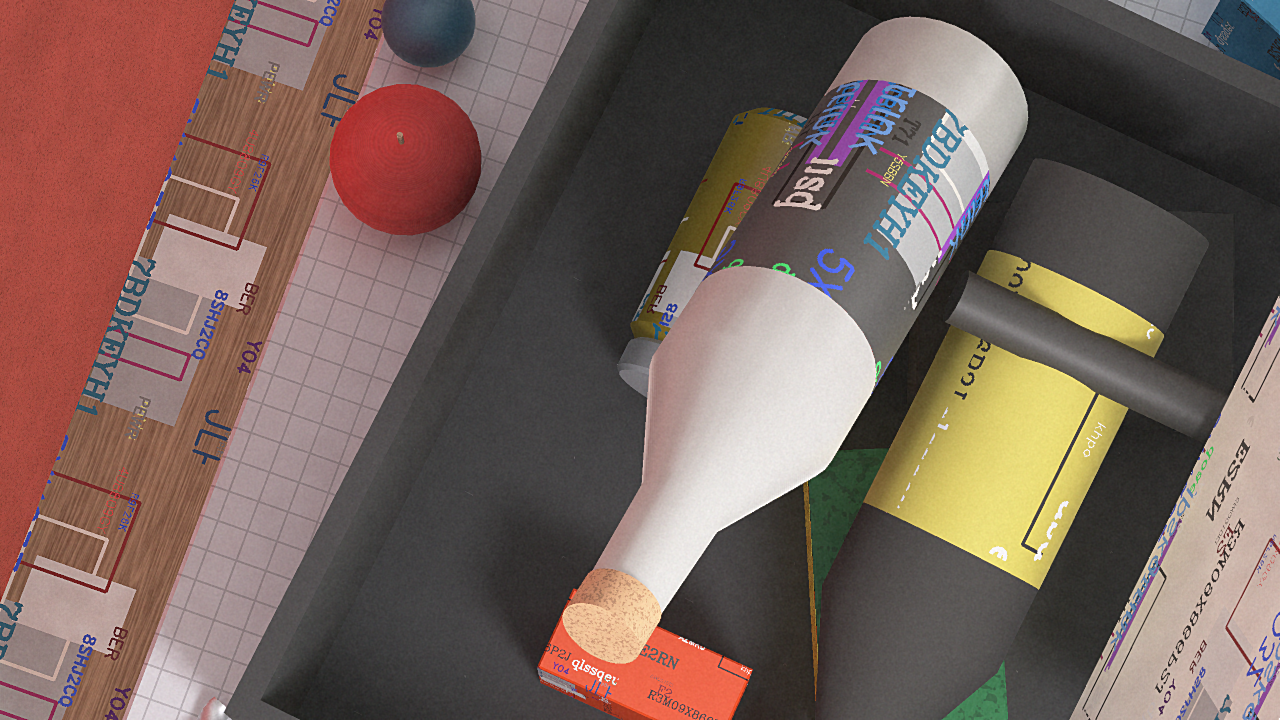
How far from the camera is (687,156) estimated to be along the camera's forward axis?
143.9 centimetres

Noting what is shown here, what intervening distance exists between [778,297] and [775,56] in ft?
0.79

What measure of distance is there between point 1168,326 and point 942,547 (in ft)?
0.42

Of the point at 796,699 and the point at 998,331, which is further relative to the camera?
the point at 796,699

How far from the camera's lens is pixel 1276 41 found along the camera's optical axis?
139.5cm

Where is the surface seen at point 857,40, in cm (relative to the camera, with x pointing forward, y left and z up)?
(144.9, -9.3, 13.6)

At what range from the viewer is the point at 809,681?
139.5 cm

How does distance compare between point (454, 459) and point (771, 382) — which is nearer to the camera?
point (771, 382)

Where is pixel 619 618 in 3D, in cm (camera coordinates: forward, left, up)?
(116.5, 0.7, -8.9)

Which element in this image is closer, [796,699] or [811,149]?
[811,149]

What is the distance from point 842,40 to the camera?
1449 mm

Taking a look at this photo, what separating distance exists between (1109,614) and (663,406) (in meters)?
0.27

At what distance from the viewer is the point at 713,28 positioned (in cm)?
145.0

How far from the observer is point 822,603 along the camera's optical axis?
131.9 centimetres

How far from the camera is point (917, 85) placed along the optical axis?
1305mm

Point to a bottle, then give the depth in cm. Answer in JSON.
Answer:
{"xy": [805, 307], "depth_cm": 123.1}

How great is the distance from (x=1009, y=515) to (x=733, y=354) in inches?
5.61

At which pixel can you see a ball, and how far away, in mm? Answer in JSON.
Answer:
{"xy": [428, 30], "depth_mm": 1413}

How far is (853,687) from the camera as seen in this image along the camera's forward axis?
1300 mm
